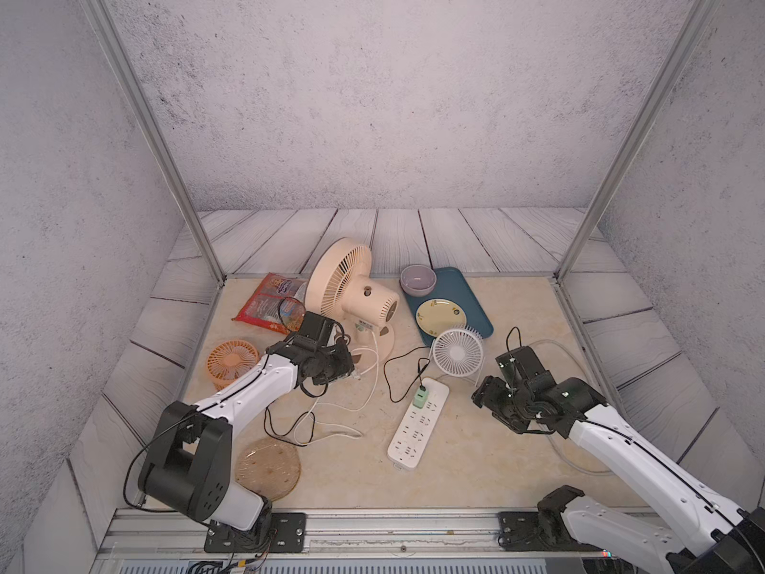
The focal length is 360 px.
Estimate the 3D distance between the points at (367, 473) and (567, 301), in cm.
87.5
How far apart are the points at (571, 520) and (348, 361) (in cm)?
49.0
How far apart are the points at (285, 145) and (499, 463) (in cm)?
94.3
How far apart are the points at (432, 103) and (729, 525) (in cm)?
89.3
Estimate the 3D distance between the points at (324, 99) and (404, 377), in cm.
72.4
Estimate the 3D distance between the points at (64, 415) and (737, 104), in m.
1.344
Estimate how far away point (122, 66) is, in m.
0.771
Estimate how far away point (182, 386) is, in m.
1.023
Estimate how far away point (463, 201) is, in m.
1.060
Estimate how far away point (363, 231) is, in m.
1.140
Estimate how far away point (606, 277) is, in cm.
105.1
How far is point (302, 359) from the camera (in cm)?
62.9
